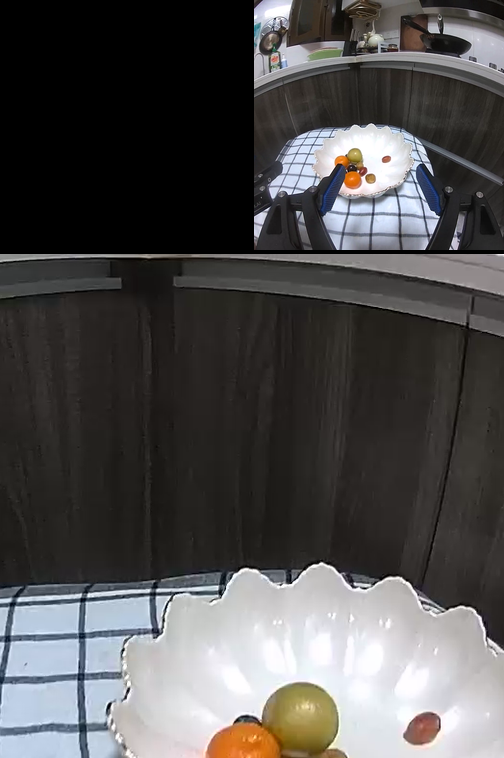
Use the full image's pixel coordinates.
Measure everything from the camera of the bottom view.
[request] Say the depth of point column 162, row 391. Reply in plain English.
[reply] Close to 749 millimeters.
[request] How far does the camera sit from point column 251, row 596? Reply in plain English.
[reply] Point column 251, row 596 sits about 439 millimeters away.
[request] Check if point column 182, row 544 is closer to camera than point column 36, row 739.
[reply] no
[request] Give the range difference of point column 347, row 316 relative to point column 422, row 747. Reply in plain English.
[reply] Estimated 220 millimeters.
[request] What distance separates point column 492, row 566 from the camera? Reply in plain English.
[reply] Point column 492, row 566 sits about 586 millimeters away.
[request] Determine the distance from point column 36, row 739 to point column 422, row 747. Reply in plain English.
[reply] Roughly 266 millimeters in a straight line.
